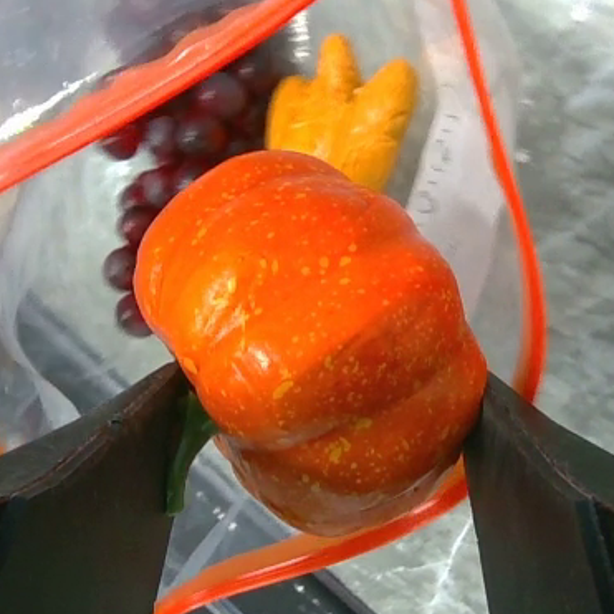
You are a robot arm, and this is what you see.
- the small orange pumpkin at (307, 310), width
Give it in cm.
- 5.1 centimeters
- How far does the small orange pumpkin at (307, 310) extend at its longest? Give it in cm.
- 7.7 centimeters
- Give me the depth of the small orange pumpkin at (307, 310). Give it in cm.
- 10.7 centimeters
